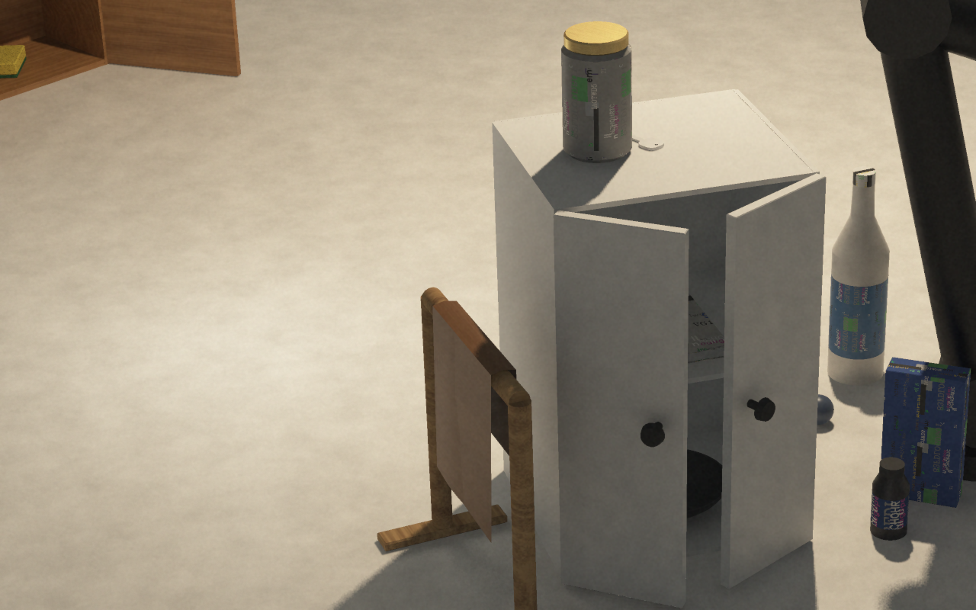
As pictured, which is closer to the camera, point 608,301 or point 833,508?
point 608,301

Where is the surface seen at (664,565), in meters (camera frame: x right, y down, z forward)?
(0.203, 0.300, 2.683)

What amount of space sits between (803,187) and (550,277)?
11.73 inches

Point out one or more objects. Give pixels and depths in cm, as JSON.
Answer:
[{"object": "box", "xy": [927, 427], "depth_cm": 284.2}, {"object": "key", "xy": [649, 142], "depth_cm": 269.3}]

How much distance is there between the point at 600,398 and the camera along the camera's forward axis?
2616 mm

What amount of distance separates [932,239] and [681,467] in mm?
461

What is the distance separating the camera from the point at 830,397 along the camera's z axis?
3.132m

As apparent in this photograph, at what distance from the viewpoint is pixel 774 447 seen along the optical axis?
8.866ft

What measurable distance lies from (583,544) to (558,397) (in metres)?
0.194

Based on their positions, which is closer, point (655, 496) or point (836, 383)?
point (655, 496)

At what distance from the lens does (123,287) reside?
3.496 m

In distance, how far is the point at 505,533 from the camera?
2860 mm

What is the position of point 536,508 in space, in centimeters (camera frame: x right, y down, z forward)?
(5.9, 24.8, 284.2)

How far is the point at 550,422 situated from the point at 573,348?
140 millimetres

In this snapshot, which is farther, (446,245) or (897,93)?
(446,245)

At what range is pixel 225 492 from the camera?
2.965m

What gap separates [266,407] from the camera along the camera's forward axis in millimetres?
3158

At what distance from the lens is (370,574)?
2.789m
